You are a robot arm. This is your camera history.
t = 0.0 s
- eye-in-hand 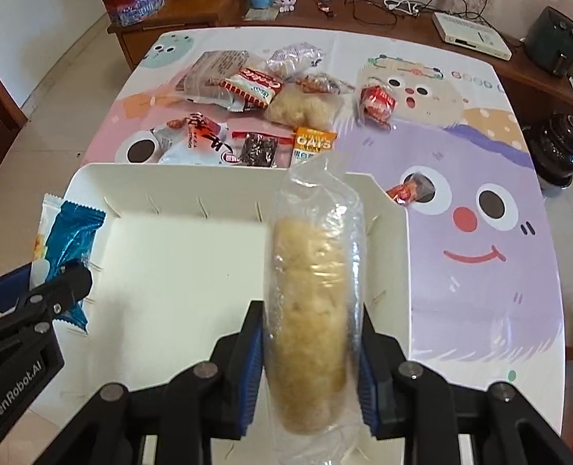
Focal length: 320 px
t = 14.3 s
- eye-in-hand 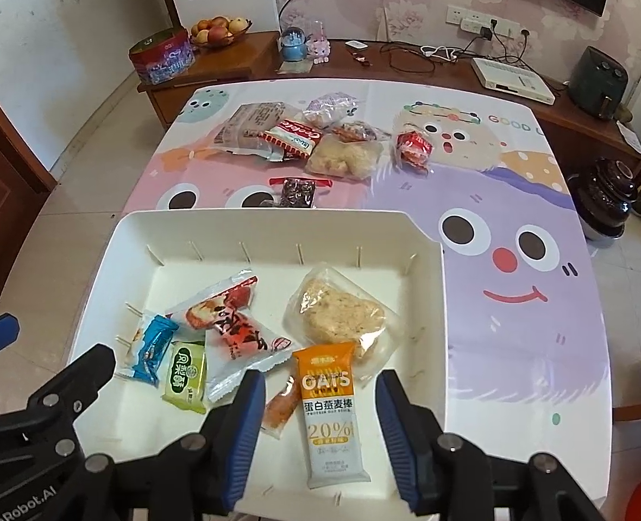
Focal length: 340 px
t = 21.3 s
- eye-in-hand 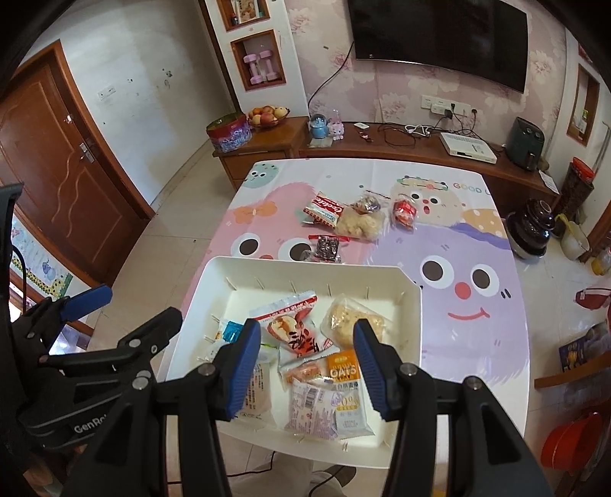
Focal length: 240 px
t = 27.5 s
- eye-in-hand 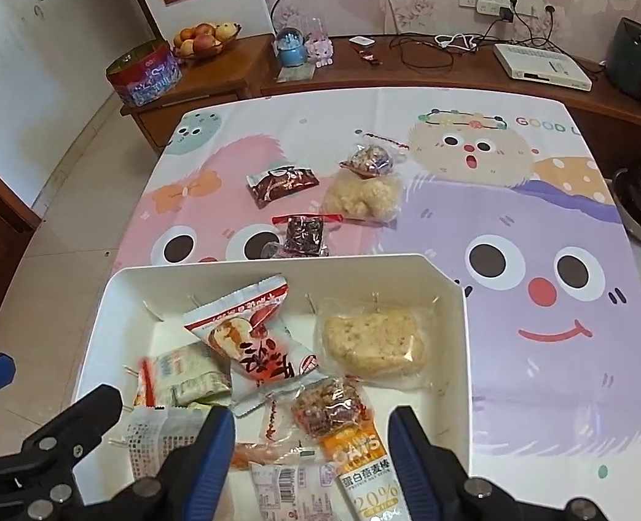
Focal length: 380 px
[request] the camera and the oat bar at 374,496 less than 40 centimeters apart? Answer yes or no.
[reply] yes
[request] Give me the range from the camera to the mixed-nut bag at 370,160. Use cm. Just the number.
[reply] 42.2
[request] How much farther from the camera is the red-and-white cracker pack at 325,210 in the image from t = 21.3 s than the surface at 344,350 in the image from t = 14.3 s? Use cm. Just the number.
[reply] 17.6
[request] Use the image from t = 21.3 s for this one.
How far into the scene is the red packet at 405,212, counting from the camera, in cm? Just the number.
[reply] 40.8
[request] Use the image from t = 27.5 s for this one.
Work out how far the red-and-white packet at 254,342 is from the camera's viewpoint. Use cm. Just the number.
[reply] 28.1
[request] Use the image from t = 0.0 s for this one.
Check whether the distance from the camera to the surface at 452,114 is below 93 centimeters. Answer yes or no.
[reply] yes
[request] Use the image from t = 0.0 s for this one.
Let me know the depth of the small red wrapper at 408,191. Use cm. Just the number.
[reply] 33.5
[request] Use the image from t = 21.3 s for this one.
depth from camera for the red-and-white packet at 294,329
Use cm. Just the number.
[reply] 28.4
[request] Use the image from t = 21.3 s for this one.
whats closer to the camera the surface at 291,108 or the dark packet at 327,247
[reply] dark packet at 327,247
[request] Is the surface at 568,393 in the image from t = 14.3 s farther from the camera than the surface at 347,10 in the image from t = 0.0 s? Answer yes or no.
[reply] no
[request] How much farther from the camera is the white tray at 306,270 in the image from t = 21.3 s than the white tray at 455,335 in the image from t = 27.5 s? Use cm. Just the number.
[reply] 7.4
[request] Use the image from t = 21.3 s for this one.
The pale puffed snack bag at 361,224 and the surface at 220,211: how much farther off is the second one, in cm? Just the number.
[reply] 118.5
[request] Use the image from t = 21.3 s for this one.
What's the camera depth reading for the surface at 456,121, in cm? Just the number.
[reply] 106.6
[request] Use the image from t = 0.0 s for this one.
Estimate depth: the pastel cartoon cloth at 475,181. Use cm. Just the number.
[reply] 34.3
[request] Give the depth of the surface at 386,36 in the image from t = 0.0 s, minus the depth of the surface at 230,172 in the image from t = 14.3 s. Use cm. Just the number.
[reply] 52.7
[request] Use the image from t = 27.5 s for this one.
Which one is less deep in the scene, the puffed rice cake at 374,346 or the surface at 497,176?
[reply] puffed rice cake at 374,346
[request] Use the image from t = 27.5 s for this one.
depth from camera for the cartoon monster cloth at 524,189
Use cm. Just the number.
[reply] 40.4
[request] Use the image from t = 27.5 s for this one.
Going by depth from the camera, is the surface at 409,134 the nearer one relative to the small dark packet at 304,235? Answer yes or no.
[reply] no
